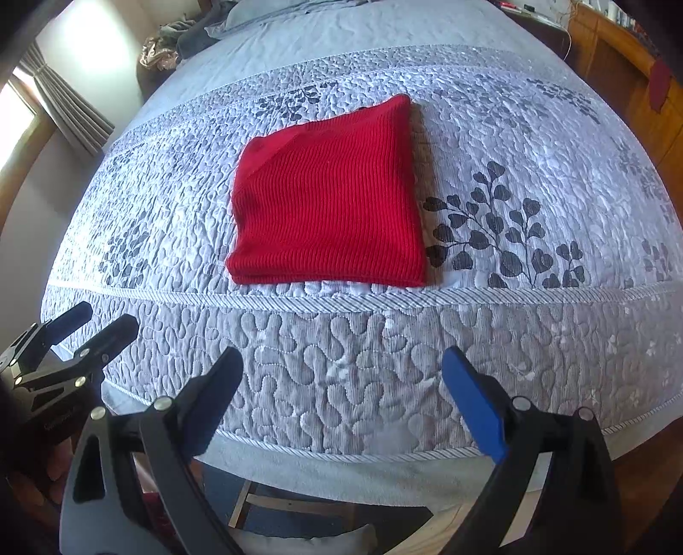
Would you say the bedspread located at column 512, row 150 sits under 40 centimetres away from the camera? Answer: Yes
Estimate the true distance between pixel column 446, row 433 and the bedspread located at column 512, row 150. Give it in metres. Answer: 0.352 metres
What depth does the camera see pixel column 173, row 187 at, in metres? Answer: 0.418 metres
